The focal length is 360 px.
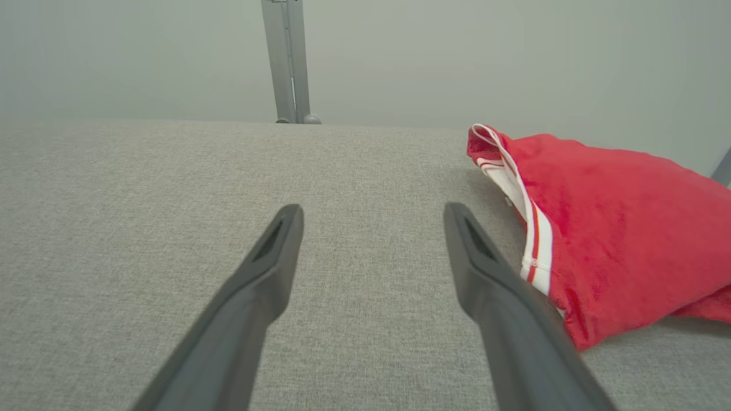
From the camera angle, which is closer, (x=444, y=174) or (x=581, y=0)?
(x=444, y=174)

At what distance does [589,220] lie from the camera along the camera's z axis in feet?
0.79

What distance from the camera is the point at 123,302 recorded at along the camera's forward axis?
0.22 meters

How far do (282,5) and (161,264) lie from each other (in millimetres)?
512

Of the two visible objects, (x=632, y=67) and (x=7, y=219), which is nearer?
(x=7, y=219)

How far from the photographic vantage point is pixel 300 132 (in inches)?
15.67

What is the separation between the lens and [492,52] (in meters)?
0.62

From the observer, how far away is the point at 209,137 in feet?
1.25

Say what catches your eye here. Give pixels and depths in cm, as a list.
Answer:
- garment [626, 230]: 23.0 cm

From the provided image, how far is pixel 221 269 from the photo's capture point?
9.58 inches

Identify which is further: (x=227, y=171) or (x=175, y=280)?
(x=227, y=171)

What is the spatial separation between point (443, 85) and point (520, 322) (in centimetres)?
65.0

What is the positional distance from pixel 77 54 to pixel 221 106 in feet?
0.93

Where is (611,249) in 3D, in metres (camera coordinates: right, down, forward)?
(0.154, 0.028, 0.223)

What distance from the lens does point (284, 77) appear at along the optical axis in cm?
65.9

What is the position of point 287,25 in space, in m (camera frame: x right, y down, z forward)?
(-0.137, -0.318, 0.602)

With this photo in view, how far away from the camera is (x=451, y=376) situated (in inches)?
7.70

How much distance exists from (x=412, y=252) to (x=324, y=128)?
8.23 inches
